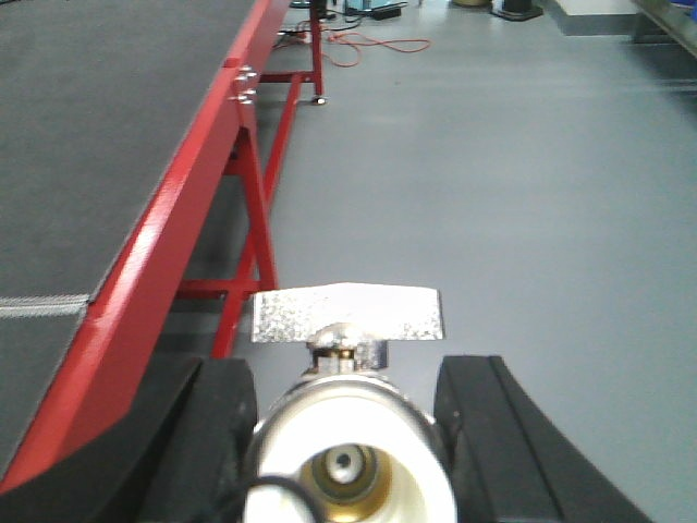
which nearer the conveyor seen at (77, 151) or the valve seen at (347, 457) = The valve.
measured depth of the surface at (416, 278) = 1.650 m.
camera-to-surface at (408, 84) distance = 2.595 m.
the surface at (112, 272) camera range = 0.569 m.
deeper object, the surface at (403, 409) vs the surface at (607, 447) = The surface at (607, 447).
